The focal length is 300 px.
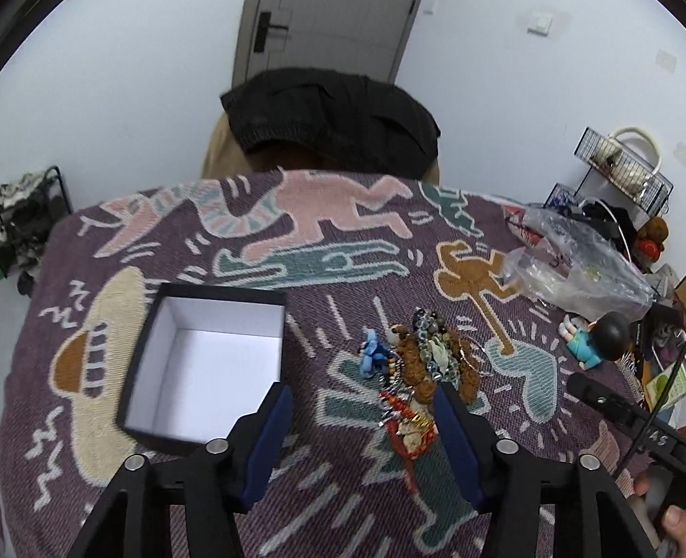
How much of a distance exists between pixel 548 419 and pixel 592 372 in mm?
138

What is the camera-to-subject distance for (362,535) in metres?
0.148

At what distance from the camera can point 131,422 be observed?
0.446ft

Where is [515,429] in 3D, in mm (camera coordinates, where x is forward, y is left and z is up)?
(223, -164, -140)

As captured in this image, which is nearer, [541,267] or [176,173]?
[541,267]

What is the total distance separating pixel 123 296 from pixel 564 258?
58.6 centimetres

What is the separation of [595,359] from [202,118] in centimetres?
173.0

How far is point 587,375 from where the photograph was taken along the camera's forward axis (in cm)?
28.4

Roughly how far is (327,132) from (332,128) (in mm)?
15

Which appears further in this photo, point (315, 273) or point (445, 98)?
point (445, 98)

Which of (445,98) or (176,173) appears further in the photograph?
(176,173)

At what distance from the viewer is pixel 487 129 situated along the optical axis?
0.975 meters

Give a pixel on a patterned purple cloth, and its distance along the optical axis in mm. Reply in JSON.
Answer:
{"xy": [309, 531], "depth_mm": 146}

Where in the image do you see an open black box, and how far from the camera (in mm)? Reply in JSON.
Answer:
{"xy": [202, 366], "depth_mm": 219}

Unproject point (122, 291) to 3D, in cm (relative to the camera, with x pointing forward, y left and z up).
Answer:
(25.3, 23.3, -0.6)

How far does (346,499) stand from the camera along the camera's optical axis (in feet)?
0.547

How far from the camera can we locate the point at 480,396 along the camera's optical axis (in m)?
0.246

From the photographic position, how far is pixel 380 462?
0.190 metres

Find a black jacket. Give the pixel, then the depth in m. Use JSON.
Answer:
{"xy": [331, 117], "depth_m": 0.562}

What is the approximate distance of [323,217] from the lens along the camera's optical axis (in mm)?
400
